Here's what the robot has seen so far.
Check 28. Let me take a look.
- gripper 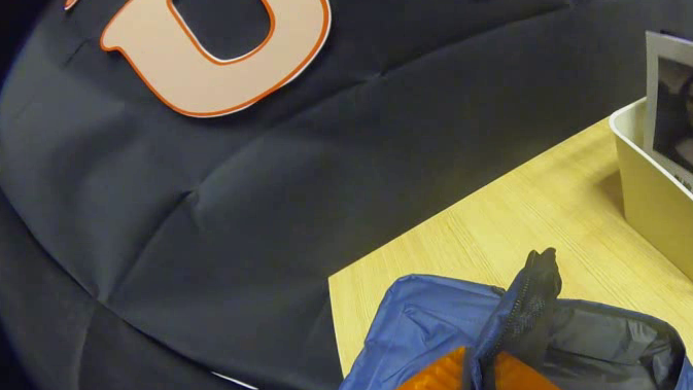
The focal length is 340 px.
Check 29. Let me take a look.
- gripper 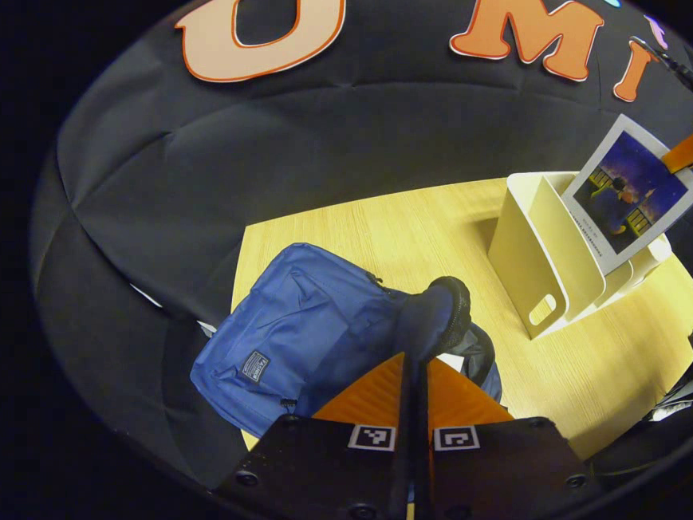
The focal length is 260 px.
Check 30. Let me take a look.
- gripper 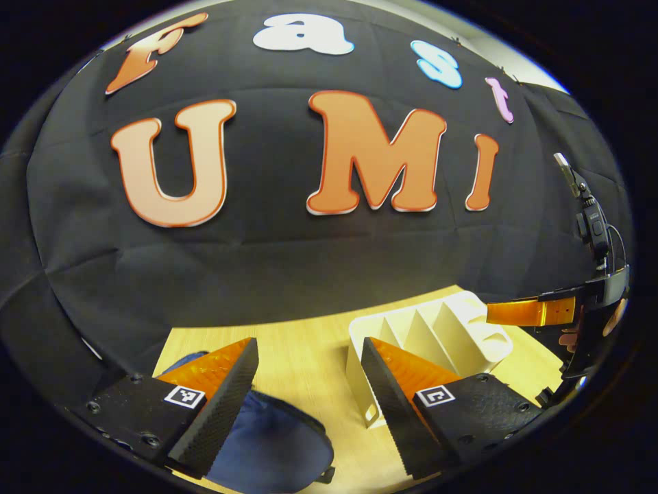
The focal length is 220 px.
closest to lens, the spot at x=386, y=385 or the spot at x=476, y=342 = The spot at x=386, y=385
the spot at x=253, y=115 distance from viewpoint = 13 inches
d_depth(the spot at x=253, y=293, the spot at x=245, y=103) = 10 inches
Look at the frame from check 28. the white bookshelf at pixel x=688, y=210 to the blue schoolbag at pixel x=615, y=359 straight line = 8 inches
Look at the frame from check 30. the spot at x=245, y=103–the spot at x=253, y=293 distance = 20 inches
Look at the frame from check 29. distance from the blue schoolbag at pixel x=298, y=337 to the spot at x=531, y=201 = 17 inches
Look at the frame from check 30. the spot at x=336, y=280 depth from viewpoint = 23 inches
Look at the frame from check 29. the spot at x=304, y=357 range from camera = 12 inches
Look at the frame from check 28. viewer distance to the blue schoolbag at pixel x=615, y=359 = 8 inches
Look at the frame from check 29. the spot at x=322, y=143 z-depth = 17 inches
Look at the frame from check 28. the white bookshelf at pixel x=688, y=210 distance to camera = 8 inches
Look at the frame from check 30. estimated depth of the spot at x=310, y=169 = 16 inches
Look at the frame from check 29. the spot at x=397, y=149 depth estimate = 18 inches
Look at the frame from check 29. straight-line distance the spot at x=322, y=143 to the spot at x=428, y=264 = 13 inches
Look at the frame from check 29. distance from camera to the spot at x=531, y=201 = 13 inches
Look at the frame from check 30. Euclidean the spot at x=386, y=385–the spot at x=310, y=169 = 16 inches
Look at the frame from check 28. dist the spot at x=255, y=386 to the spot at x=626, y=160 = 32 inches
